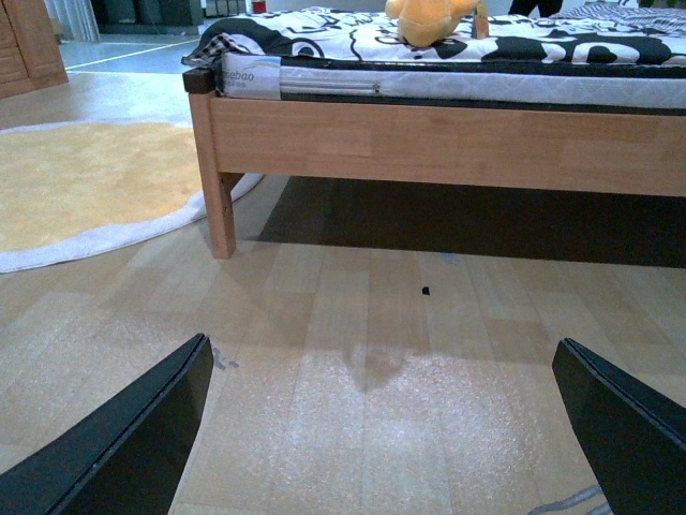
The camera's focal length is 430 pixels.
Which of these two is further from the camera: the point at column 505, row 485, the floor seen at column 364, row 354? The floor seen at column 364, row 354
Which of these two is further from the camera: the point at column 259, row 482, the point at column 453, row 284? The point at column 453, row 284
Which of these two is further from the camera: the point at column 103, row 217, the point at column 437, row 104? The point at column 103, row 217
